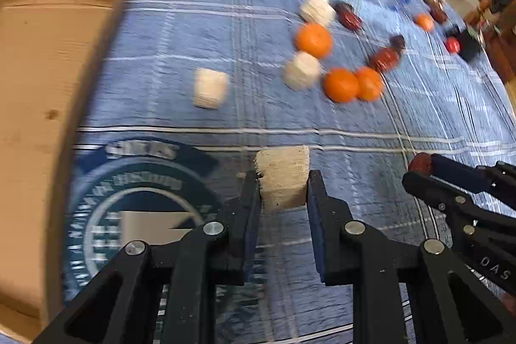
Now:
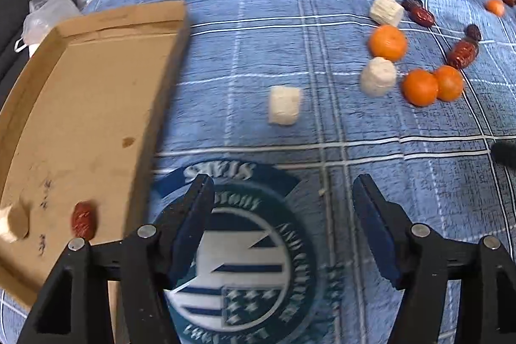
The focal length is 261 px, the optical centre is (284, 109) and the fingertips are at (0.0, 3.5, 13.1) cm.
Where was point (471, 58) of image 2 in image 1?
[393, 64]
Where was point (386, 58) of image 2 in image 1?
[310, 54]
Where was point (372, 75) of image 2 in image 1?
[296, 69]
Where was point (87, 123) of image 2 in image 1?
[12, 93]
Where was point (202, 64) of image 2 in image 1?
[131, 41]
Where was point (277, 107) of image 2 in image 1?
[202, 91]
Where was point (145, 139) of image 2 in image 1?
[69, 113]
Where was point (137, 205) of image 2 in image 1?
[59, 182]
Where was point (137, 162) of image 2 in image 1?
[59, 137]
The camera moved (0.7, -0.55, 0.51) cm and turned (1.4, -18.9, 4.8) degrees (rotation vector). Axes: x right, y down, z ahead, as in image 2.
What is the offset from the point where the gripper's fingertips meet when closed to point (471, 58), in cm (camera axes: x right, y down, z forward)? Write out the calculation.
In image 1: (393, 64)
Lens distortion: too large to triangulate
Depth by eye ≈ 22.1 cm
Right of the camera ≈ 19.9 cm
Down from the camera ≈ -5.4 cm
Offset = (right, down, depth) − fingertips = (19.9, -5.4, 22.1) − (0.0, 3.5, 13.1) = (19.9, -8.9, 9.0) cm
If I closed now, would that point be between the fingertips? no
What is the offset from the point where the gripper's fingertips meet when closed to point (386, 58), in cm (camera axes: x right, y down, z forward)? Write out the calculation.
In image 1: (310, 54)
Lens distortion: too large to triangulate
Depth by eye ≈ 22.2 cm
Right of the camera ≈ 9.3 cm
Down from the camera ≈ -4.6 cm
Offset = (right, down, depth) − fingertips = (9.3, -4.6, 22.2) − (0.0, 3.5, 13.1) = (9.3, -8.1, 9.1) cm
If I closed now, would that point be between the fingertips? no
